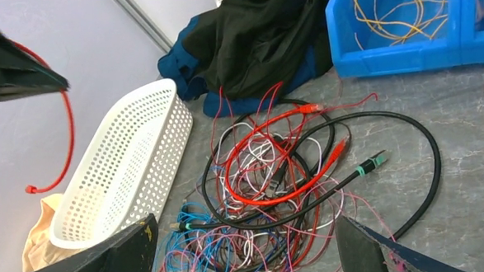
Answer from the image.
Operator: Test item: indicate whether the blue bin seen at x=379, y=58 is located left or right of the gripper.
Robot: Right, that's it.
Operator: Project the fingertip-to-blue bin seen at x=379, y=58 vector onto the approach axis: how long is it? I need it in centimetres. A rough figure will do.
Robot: It's 30 cm.
